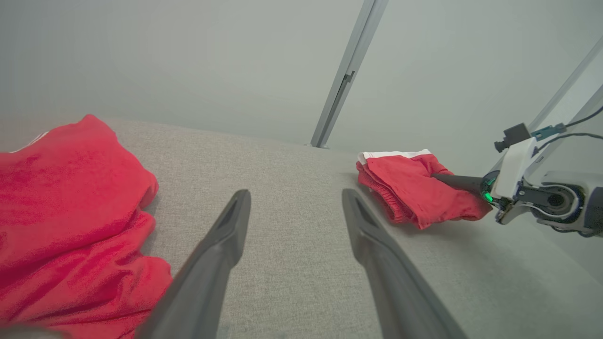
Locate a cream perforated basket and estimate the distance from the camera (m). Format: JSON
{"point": null, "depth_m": null}
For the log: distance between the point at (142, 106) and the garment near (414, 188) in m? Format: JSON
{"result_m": 0.677}
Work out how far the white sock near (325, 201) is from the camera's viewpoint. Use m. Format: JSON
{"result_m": null}
